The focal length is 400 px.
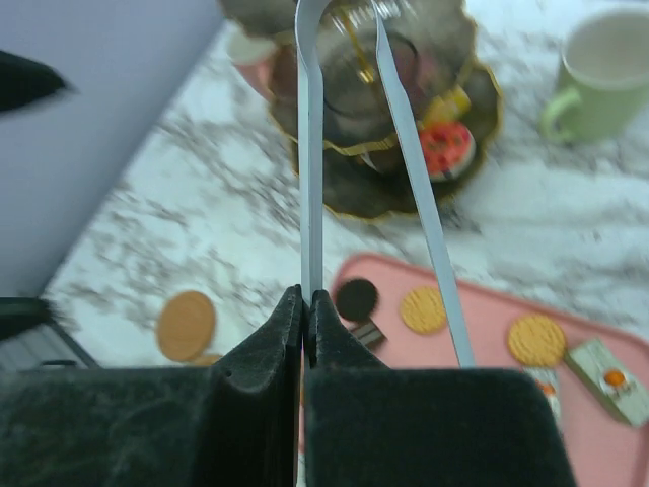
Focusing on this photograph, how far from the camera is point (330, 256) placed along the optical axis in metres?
0.473

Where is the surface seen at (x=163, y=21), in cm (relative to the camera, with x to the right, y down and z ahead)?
(-27.3, -37.4, 65.5)

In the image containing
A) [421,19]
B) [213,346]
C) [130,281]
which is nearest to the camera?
[421,19]

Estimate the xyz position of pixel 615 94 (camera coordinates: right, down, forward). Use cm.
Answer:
(24.0, -12.6, 32.8)

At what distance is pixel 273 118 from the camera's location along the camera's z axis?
1.268 ft

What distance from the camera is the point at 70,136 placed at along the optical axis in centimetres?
61.1

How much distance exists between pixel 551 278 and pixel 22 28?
2.315ft

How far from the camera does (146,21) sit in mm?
634

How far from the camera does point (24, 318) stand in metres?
0.117

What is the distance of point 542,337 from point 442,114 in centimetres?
25.2

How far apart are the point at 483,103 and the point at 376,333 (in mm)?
276

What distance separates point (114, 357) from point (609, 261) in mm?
597

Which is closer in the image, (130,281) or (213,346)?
(213,346)

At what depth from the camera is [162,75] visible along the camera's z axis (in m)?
0.689

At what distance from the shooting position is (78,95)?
1.960 feet

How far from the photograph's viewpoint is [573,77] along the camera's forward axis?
0.336 metres

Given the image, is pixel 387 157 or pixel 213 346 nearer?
pixel 387 157

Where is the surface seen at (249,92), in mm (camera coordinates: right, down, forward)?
(-121, -239, 618)

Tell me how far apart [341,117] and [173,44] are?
18.39 inches

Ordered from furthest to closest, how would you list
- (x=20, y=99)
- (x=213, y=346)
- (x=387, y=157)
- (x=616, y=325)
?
(x=213, y=346), (x=387, y=157), (x=616, y=325), (x=20, y=99)

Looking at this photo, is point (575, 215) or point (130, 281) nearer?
point (575, 215)

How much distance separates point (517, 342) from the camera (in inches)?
14.20

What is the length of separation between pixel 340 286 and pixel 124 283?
1.104 feet
